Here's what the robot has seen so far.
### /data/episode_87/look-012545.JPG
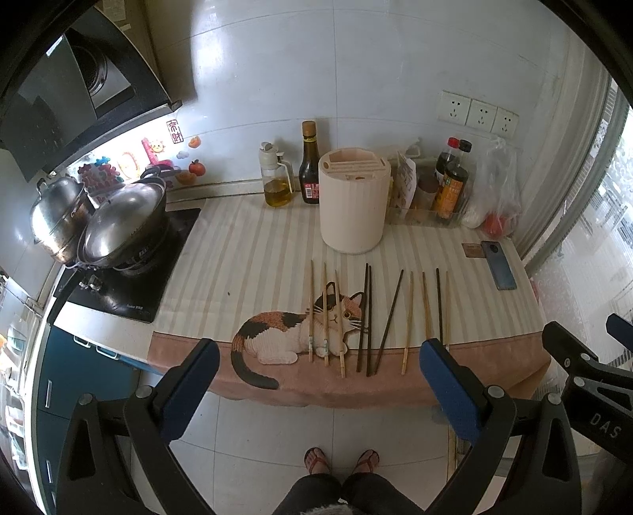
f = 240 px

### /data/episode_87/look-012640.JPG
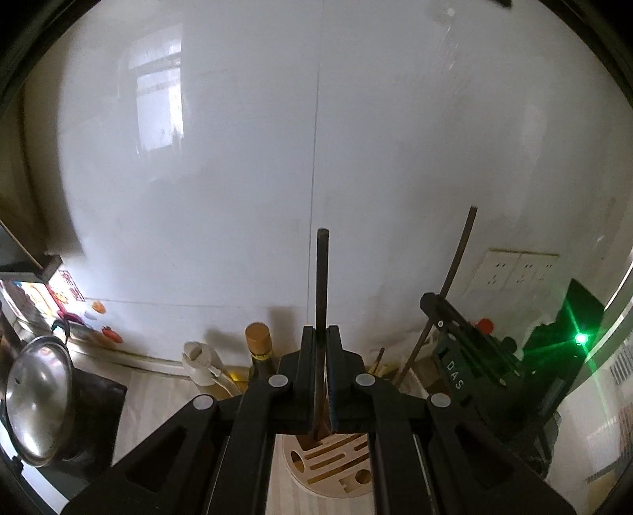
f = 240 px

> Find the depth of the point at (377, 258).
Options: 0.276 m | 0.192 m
0.276 m
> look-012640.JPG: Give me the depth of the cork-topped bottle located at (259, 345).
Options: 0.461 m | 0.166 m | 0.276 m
0.276 m
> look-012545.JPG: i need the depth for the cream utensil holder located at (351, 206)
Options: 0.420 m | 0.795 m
0.420 m
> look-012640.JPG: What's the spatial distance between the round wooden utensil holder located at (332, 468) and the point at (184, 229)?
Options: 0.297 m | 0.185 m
0.297 m
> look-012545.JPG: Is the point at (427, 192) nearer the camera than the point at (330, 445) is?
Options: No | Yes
Yes
